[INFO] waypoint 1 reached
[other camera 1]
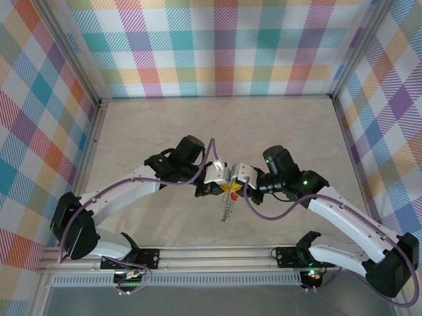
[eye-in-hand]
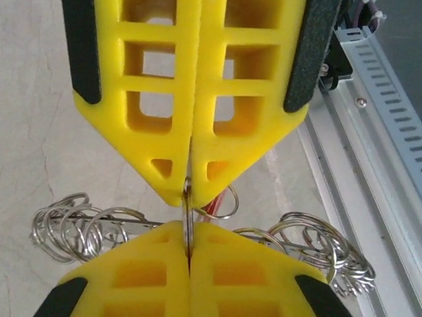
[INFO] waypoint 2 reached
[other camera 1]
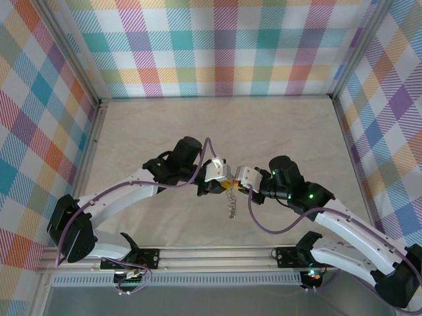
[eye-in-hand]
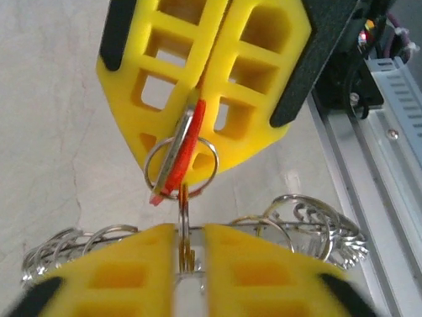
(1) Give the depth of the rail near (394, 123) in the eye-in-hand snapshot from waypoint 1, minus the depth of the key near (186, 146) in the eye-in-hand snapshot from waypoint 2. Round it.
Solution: 25 cm
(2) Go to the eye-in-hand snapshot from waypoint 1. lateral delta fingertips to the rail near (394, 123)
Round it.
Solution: 21 cm right
